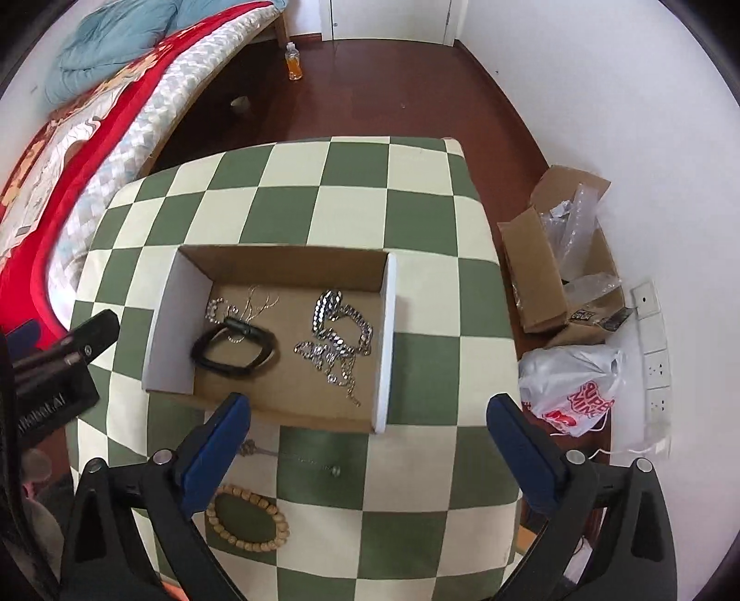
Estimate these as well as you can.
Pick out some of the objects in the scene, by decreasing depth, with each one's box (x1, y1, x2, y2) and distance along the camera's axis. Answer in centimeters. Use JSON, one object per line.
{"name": "white plastic bag", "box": [555, 184, 599, 282], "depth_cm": 64.1}
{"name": "brown cardboard box", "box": [499, 166, 629, 346], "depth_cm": 58.4}
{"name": "white plastic bag", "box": [519, 344, 623, 436], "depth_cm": 51.7}
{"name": "open cardboard tray", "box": [142, 245, 396, 433], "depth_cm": 23.6}
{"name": "black bracelet", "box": [191, 317, 276, 378], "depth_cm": 22.3}
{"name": "wooden bead bracelet", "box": [206, 484, 290, 552], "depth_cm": 19.2}

